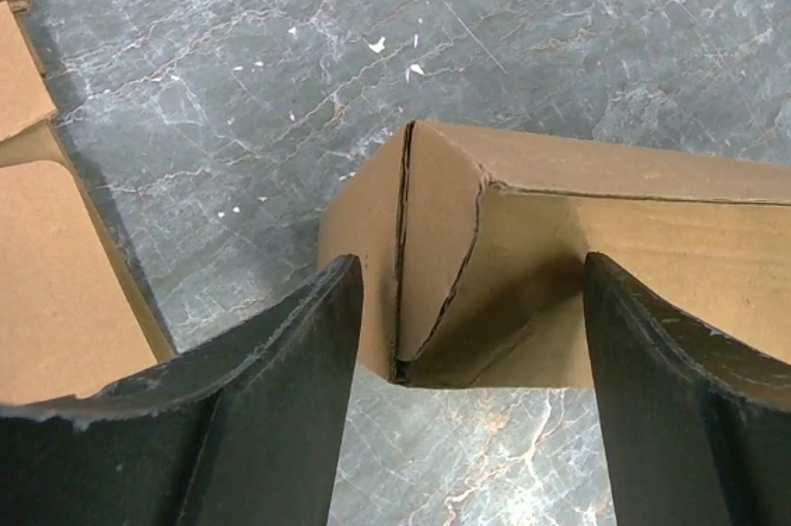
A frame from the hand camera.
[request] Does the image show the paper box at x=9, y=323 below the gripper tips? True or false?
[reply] True
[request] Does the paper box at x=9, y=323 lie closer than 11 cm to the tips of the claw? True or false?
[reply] False
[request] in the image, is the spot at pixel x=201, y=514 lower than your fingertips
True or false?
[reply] True
